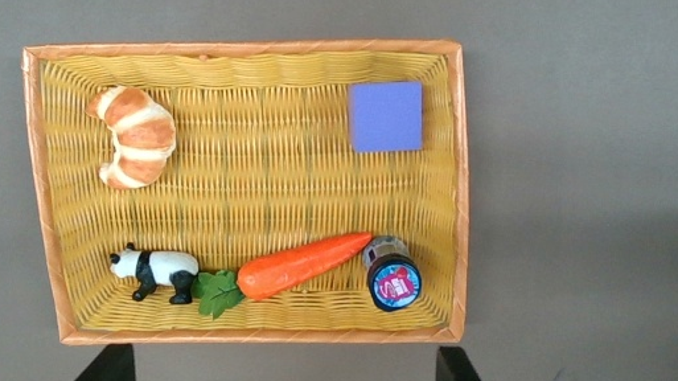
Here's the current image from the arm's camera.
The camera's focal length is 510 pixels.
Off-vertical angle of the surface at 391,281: 89°
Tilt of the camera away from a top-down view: 10°
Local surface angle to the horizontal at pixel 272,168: 1°
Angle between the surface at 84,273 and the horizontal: 62°
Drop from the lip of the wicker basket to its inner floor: 7cm
